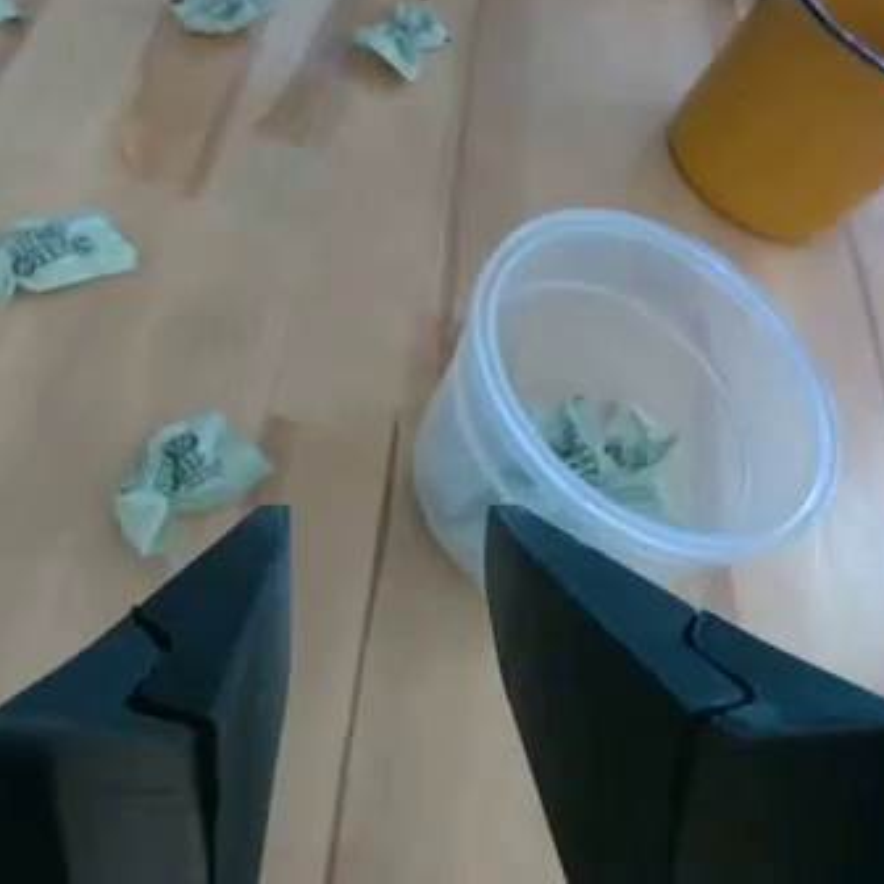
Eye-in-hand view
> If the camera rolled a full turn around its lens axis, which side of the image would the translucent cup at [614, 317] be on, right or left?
right
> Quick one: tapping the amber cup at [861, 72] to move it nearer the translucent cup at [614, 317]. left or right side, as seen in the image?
right
